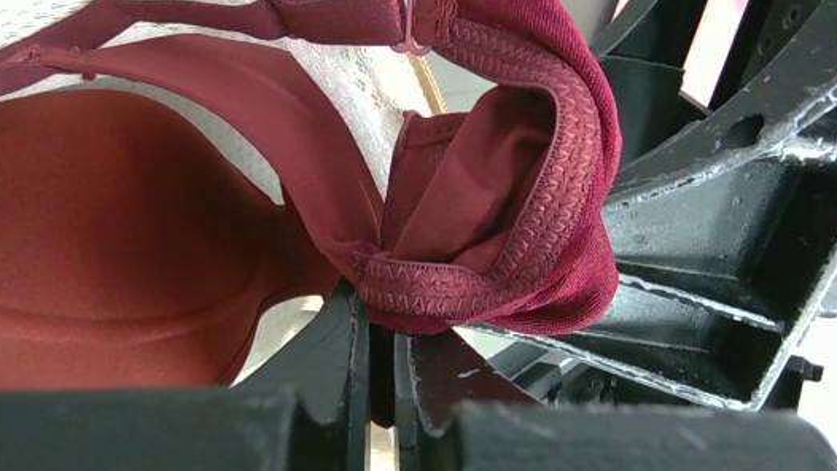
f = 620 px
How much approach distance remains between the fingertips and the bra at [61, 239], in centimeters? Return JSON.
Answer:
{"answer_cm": 3.8}
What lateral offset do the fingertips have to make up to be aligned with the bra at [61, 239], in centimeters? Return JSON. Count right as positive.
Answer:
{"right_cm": -10.5}
